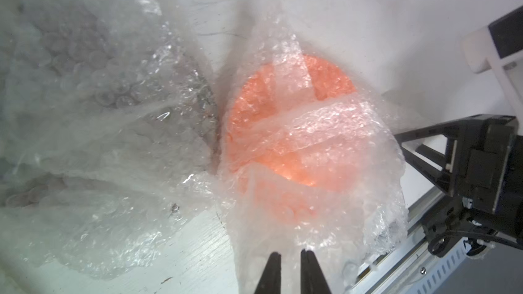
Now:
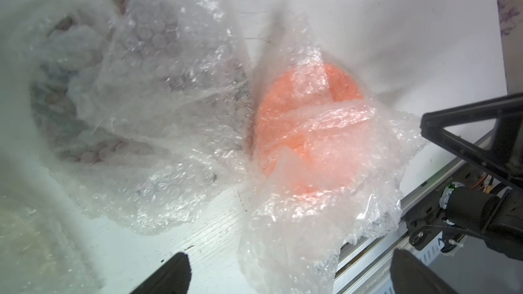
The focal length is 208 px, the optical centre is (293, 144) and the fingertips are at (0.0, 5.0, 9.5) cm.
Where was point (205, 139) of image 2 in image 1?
[156, 164]
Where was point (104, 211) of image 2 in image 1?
[48, 258]
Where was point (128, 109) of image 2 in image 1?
[52, 139]
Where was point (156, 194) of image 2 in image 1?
[97, 239]
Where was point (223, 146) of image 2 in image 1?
[180, 169]
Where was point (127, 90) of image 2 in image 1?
[46, 116]
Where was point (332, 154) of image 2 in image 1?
[318, 162]
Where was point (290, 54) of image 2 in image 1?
[262, 51]
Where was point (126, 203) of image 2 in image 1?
[67, 250]
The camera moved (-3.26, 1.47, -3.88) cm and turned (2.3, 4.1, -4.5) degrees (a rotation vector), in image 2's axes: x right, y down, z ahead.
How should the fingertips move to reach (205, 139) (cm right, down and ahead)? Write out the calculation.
In image 1: (156, 164)
Lens distortion: small
Without the rotation = (156, 164) rotated by (-2.3, -4.1, 4.5) degrees = (131, 162)
Shift in x = 131 - 205 = -74 px
Pixels from centre = 131 - 293 = -162 px
Depth = (focal length · move right - pixels from centre · move ahead) / shift = (208 · (-3.26) - (-162) · (-3.88)) / (-74) = (-678.08 - 628.56) / (-74) = -1306.64 / (-74) = 17.7 cm
Right of the camera = (x - centre x) · depth / focal length = (205 - 293) · 17.7 / 208 = -7.5 cm
Down from the camera = (y - centre y) · depth / focal length = (139 - 144) · 17.7 / 208 = -0.4 cm
From the fingertips = (right, down, depth) - fingertips = (-7.5, -0.4, 17.7) - (0.0, 5.0, 9.5) = (-7.5, -5.4, 8.2) cm
Is that point where the fingertips would close? no
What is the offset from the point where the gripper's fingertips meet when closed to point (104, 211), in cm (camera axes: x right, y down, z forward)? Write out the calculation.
In image 1: (48, 258)
Lens distortion: small
Without the rotation = (48, 258) rotated by (-2.3, -4.1, 4.5) degrees = (-7, 258)
Shift in x = -7 - 104 = -111 px
Pixels from centre = -7 - 293 = -300 px
Depth = (focal length · move right - pixels from centre · move ahead) / shift = (208 · (-3.26) - (-300) · (-3.88)) / (-111) = (-678.08 - 1164) / (-111) = -1842.08 / (-111) = 16.6 cm
Right of the camera ≈ -15.2 cm
Down from the camera ≈ 5.1 cm
From the fingertips = (right, down, depth) - fingertips = (-15.2, 5.1, 16.6) - (0.0, 5.0, 9.5) = (-15.2, 0.1, 7.1) cm
Is that point where the fingertips would close? no
